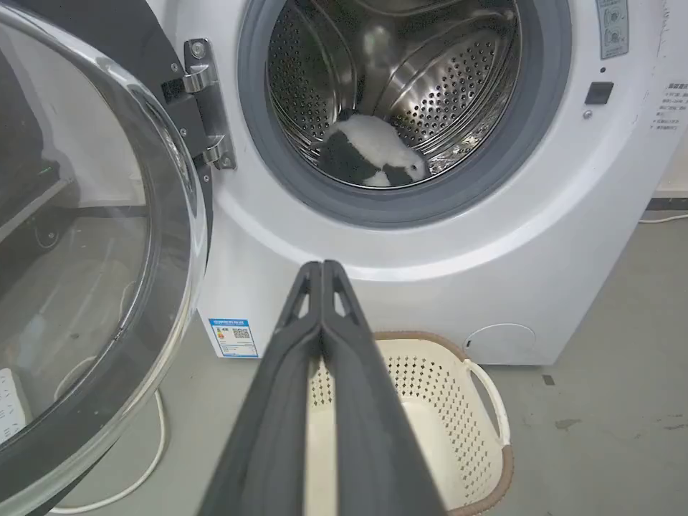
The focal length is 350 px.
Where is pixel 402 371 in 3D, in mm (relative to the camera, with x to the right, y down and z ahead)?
(94, 186, 577)

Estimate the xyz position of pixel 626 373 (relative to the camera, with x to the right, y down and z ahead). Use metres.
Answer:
(0.514, 0.210, 0.642)

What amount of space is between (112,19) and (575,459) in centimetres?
76.9

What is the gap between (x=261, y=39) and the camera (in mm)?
334

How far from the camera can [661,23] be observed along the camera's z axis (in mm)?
302

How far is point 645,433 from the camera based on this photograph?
55.8cm

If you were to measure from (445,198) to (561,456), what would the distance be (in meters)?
0.44

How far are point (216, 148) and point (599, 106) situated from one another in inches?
16.28

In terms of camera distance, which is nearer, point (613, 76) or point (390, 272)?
point (613, 76)

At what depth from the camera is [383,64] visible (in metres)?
0.68

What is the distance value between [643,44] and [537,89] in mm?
97

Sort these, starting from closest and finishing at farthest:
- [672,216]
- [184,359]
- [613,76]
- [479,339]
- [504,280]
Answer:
[613,76] < [504,280] < [479,339] < [184,359] < [672,216]

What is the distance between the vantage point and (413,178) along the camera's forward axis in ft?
2.03

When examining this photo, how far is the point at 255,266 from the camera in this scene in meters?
0.50

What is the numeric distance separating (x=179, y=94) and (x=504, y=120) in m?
0.36

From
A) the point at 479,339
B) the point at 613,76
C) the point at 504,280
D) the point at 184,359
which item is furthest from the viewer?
the point at 184,359

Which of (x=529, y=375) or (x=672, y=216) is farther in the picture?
(x=672, y=216)

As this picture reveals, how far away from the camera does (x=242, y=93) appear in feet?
1.21

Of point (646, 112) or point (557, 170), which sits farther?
point (557, 170)

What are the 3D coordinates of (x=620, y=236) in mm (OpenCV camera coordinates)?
(348, -26, 444)

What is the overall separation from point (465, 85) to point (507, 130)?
26.8 cm

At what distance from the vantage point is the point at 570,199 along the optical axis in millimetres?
422

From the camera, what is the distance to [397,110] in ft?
2.35
